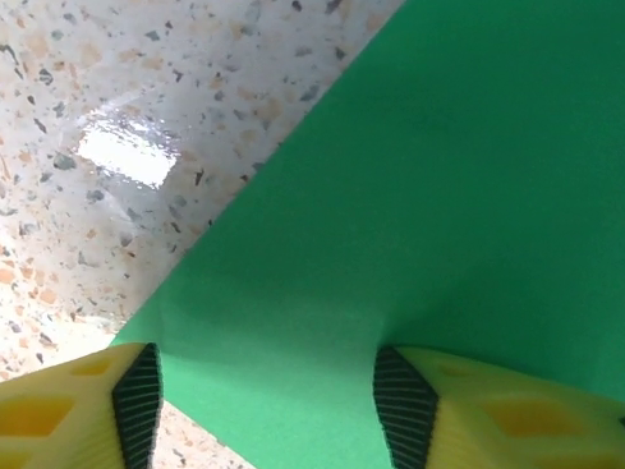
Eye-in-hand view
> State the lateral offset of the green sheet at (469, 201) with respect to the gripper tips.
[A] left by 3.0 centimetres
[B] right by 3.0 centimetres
[B] right by 3.0 centimetres
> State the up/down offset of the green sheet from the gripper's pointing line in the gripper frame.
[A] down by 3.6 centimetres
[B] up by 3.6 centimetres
[B] up by 3.6 centimetres
